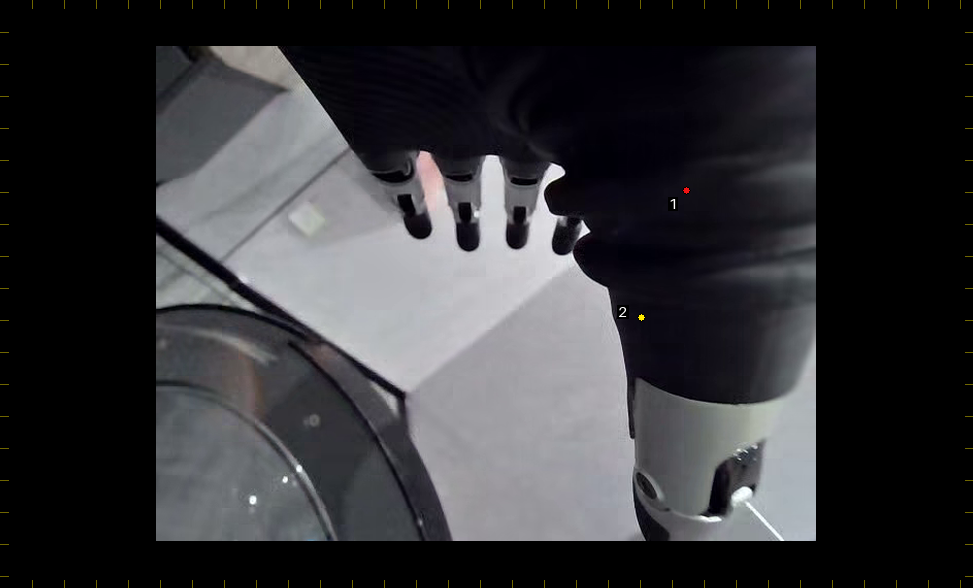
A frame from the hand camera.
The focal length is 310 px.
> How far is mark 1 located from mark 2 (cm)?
approximately 3.0 centimetres
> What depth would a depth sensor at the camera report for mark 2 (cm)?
approximately 6.9 centimetres
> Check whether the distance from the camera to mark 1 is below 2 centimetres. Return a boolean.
false
